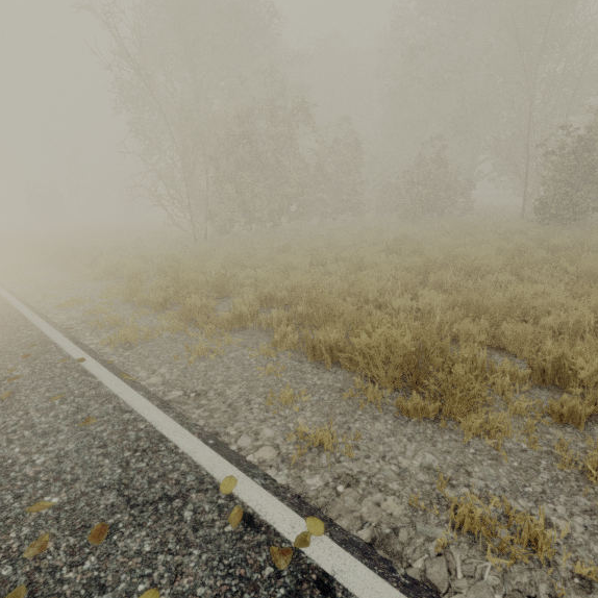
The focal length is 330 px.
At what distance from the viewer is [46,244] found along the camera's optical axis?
632 inches

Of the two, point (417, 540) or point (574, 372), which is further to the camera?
point (574, 372)

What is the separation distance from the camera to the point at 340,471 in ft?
8.60

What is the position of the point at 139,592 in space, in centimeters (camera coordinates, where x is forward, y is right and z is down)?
(171, -81, 149)

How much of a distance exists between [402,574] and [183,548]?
1.24m

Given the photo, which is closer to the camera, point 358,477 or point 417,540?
point 417,540

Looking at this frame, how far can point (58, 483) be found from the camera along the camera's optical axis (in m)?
2.40

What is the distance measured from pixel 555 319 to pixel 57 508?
5.94 meters

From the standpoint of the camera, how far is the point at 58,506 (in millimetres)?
2213

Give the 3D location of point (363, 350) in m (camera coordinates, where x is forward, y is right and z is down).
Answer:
(3.80, 0.73, 0.58)

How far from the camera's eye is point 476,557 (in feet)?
6.42

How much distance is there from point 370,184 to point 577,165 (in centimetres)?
1616

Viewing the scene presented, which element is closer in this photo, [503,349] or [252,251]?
[503,349]

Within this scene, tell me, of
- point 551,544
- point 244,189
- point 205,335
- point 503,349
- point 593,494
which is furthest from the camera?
point 244,189

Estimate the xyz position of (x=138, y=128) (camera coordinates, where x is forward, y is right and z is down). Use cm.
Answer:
(1914, -927, -982)

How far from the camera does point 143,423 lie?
308 centimetres

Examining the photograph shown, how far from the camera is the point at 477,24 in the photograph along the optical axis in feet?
70.6

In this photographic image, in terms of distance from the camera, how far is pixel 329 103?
33490 mm

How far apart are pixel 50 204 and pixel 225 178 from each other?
3176 cm

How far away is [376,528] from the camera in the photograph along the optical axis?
2.14 meters

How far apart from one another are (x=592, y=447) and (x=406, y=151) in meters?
27.7

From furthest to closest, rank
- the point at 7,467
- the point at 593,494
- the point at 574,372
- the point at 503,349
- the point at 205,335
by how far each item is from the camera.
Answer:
the point at 205,335 → the point at 503,349 → the point at 574,372 → the point at 7,467 → the point at 593,494

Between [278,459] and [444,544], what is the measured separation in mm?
1265
